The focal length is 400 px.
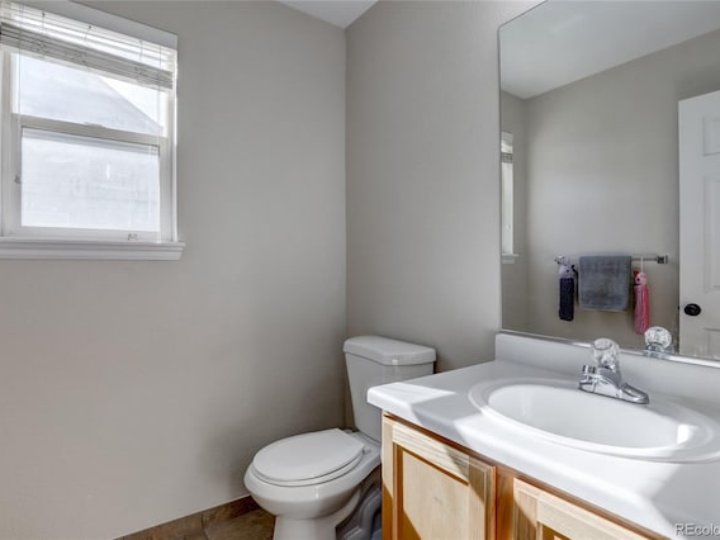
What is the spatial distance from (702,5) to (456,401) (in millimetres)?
1164

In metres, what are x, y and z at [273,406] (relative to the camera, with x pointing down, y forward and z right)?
(0.67, 1.98, -0.43)

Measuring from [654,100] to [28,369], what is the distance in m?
2.17

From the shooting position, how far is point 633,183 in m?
1.13

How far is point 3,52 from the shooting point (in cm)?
140

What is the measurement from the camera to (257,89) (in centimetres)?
193

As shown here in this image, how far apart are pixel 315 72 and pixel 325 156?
0.43 metres

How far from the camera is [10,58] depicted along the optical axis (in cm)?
143

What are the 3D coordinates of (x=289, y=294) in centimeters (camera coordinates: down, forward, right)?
(12, 203, -36)

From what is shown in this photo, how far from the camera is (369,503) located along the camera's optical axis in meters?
1.62

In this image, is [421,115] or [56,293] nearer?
[56,293]

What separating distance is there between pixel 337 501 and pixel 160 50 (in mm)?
1920

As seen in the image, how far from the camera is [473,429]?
0.84 metres

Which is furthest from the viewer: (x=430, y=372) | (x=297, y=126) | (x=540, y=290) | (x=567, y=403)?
(x=297, y=126)

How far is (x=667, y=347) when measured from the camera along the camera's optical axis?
1057mm

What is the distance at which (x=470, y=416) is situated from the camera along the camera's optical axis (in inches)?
35.6

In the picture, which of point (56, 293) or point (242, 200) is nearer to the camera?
point (56, 293)

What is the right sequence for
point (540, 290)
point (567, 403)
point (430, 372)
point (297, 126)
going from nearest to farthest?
point (567, 403), point (540, 290), point (430, 372), point (297, 126)

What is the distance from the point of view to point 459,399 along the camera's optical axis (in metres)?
1.01

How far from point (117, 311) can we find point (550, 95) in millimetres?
1777

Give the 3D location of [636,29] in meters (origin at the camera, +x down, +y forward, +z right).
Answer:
(-0.67, 1.14, 0.77)

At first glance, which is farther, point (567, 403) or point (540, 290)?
point (540, 290)

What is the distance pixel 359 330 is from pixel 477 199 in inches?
37.5
